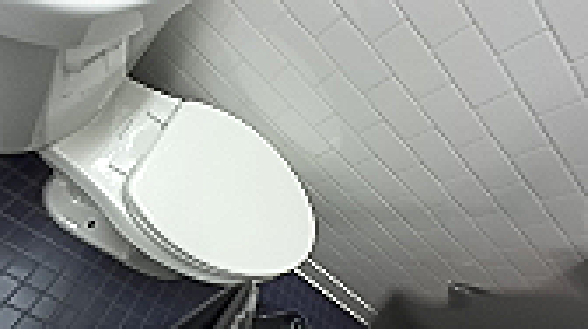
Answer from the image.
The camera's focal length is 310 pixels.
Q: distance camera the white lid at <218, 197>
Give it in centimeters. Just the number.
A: 66.6
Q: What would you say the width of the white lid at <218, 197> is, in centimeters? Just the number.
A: 41.4
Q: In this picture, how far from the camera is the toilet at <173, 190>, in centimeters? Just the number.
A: 60.5
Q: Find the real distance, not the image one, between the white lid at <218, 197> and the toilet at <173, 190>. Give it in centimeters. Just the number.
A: 9.8
